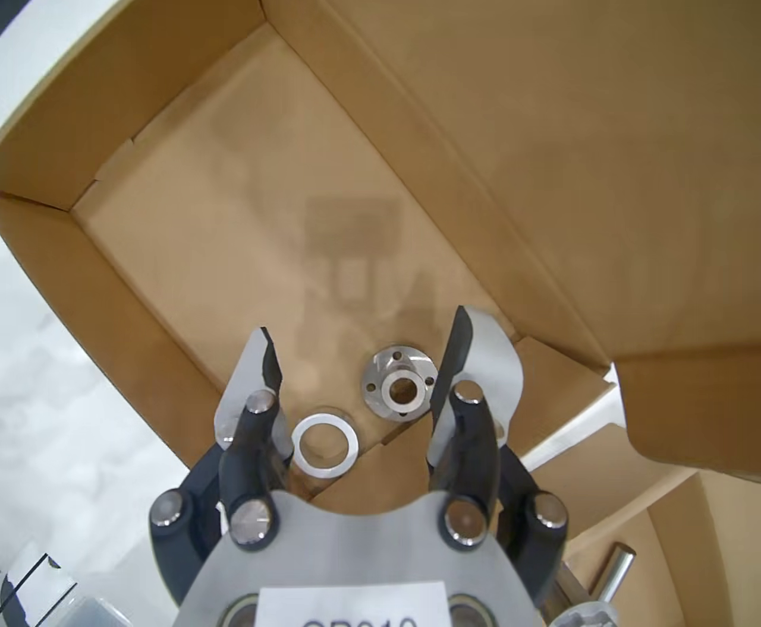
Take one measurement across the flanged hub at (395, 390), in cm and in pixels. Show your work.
Physical size ≈ 6.0 cm
Endpoints: (388, 420), (407, 346)
Apparent size = sqrt((407 - 388)^2 + (420 - 346)^2) = 76 px
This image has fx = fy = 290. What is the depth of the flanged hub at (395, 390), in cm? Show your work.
Depth = focal length * physical size / apparent size = 290 * 6.0 / 76 = 22.9 cm
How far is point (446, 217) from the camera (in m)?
0.20
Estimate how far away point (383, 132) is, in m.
0.19
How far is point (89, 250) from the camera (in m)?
0.20
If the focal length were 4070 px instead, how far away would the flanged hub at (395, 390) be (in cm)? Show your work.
Depth = focal length * physical size / apparent size = 4070 * 6.0 / 76 = 321.3 cm
